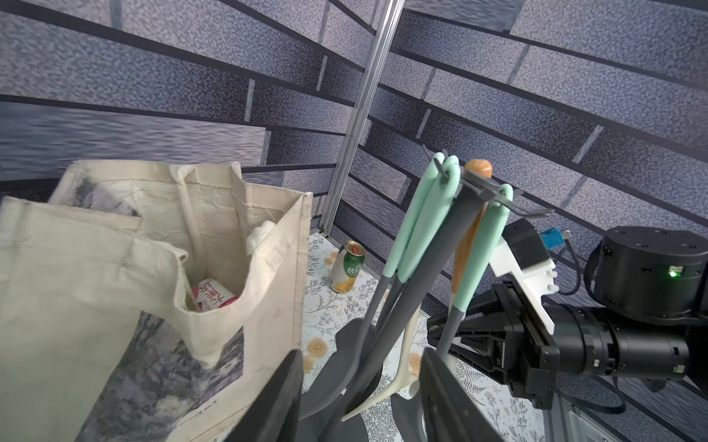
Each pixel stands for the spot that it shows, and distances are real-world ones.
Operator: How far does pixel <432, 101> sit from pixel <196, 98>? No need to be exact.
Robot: The distance is about 51 cm.
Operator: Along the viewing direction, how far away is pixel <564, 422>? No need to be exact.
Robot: About 54 cm.
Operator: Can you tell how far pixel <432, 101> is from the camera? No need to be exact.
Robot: I'd estimate 62 cm.
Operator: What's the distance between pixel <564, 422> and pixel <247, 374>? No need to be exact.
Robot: About 67 cm apart.
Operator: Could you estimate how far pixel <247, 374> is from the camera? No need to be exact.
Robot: 32 cm from the camera.
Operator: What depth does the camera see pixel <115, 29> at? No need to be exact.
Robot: It's 29 cm away.
